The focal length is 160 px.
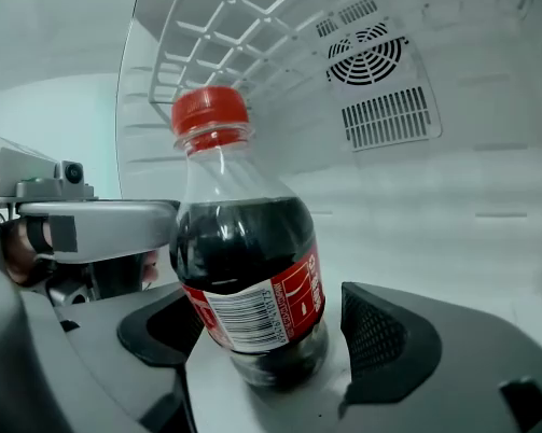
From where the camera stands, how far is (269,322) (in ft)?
0.22

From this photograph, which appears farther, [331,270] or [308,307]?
[331,270]

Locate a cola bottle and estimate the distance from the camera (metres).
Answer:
(247, 270), 0.051 metres

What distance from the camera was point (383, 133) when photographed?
0.13 meters

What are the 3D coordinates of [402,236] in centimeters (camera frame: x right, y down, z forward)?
(14.0, 2.4, 14.7)

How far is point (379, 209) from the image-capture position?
15.8cm

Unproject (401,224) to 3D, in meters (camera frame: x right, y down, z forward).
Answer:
(0.136, 0.011, 0.145)

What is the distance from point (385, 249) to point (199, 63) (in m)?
0.27

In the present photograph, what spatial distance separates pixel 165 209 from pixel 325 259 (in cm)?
21.4

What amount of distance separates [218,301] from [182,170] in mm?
171

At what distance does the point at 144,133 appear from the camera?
139mm

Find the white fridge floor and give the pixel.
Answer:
(236, 413)

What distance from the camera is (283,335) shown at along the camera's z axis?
0.231 ft

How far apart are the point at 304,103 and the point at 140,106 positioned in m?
0.20

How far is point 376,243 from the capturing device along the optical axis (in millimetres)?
171

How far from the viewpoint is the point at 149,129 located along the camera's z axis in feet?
0.47

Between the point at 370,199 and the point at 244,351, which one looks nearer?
the point at 244,351

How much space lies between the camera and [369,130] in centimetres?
14.1

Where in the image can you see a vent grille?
(383, 87)

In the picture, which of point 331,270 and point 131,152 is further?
point 331,270
